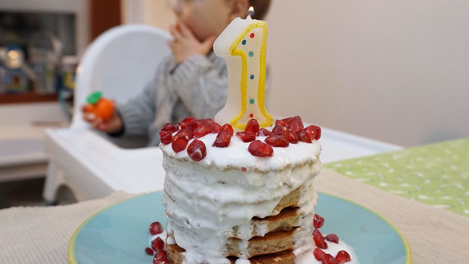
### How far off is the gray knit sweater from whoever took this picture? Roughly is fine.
1.3 metres.

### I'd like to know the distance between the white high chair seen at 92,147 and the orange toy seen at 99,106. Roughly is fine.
0.2 metres.

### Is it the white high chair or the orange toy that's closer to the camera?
The white high chair.

